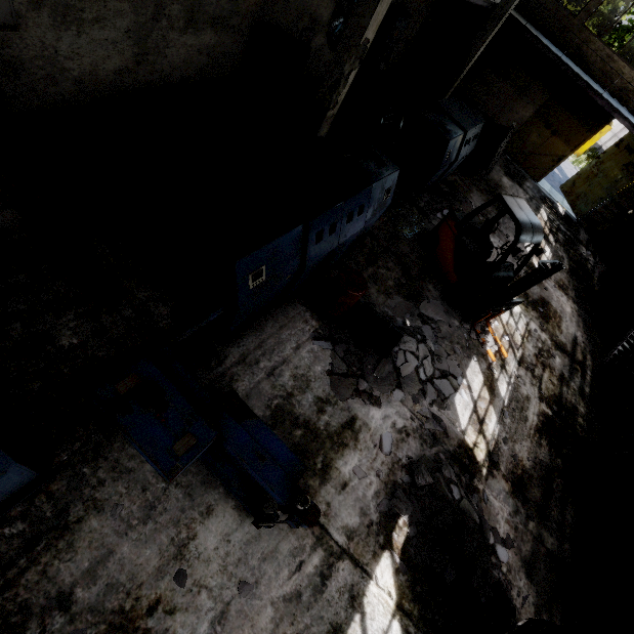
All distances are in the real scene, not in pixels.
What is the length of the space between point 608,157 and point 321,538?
22095 millimetres

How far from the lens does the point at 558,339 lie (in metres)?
10.4

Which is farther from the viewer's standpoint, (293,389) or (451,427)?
(451,427)

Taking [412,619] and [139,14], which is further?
[139,14]

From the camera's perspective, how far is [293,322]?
248 inches

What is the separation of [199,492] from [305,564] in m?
1.76

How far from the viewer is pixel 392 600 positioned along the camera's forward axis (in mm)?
4692

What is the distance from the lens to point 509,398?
7985 mm

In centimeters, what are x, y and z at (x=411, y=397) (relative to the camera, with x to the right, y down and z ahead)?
(190, 165, 665)

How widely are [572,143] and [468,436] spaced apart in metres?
16.8

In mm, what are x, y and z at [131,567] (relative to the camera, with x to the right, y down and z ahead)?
(-2105, 2850, 3676)

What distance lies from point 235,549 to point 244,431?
6.55ft

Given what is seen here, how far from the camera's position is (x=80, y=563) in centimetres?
352

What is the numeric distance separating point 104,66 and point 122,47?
494mm

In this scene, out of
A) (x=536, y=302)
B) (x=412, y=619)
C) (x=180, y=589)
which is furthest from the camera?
(x=536, y=302)

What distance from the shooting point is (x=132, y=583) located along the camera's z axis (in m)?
3.62

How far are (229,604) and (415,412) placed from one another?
14.0 feet

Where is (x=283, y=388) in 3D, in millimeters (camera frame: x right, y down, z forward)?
(-578, 1221, 5541)

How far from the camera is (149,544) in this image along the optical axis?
3838 millimetres

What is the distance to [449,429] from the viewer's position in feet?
22.0

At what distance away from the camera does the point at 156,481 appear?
4159 mm

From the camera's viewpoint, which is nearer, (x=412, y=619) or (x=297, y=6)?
(x=412, y=619)

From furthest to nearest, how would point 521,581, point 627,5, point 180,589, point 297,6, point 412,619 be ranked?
point 627,5, point 297,6, point 521,581, point 412,619, point 180,589
